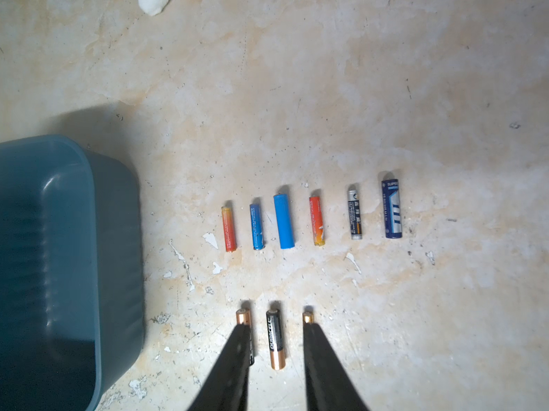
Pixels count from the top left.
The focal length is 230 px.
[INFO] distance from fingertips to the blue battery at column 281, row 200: 0.14 meters.
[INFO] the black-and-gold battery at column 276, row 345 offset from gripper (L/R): 0.01 meters right.
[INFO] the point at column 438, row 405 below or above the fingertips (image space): Below.
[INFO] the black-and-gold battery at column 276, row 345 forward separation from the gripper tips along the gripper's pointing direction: 0.08 meters.
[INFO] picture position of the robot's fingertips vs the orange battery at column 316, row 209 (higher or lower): Lower.
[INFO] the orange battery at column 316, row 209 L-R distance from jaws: 0.05 meters right.
